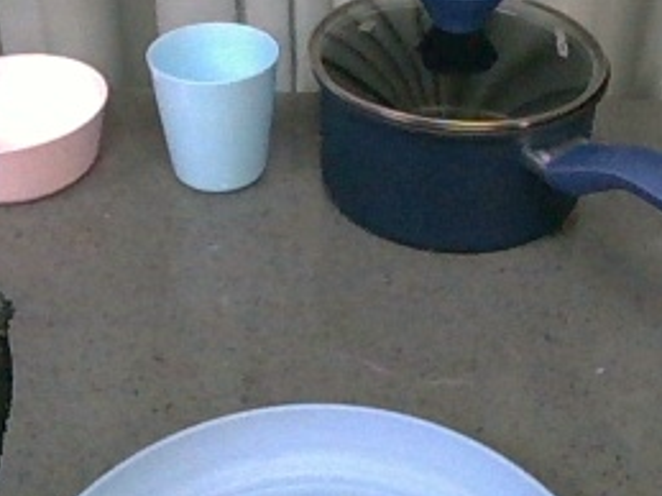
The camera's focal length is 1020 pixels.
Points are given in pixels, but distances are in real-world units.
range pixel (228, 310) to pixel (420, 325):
97 mm.
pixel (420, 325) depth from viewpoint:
519 mm.
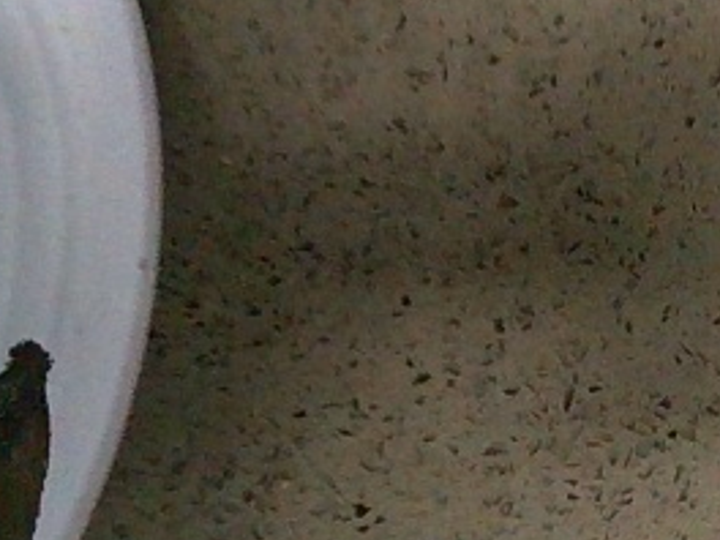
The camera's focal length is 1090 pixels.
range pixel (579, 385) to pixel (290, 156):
62 mm.
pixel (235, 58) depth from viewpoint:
190 mm.
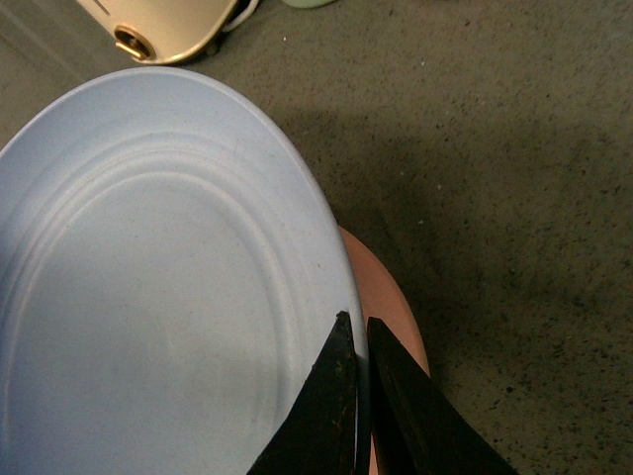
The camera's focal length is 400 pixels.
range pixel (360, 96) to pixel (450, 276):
155 mm.
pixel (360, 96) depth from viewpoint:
293 mm.
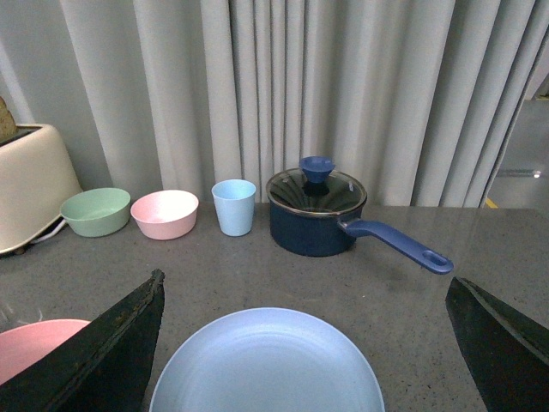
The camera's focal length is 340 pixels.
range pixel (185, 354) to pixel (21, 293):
290 mm.
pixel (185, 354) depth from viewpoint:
371 mm.
